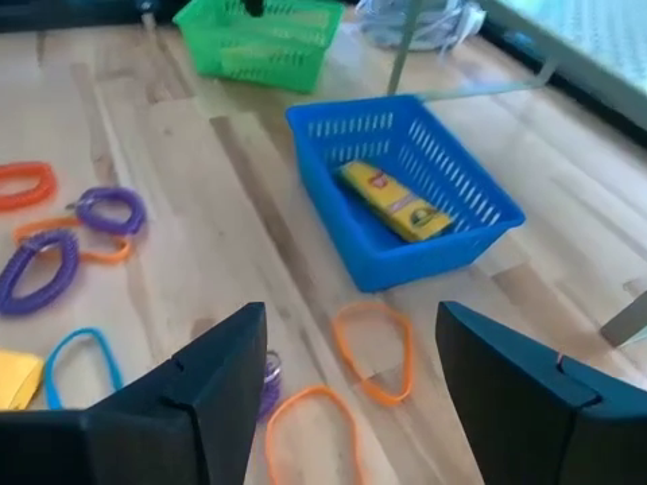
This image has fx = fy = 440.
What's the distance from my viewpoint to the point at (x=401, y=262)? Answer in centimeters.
25.6
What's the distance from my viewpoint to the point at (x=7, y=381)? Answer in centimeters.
21.4
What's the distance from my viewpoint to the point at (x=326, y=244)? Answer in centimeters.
31.8
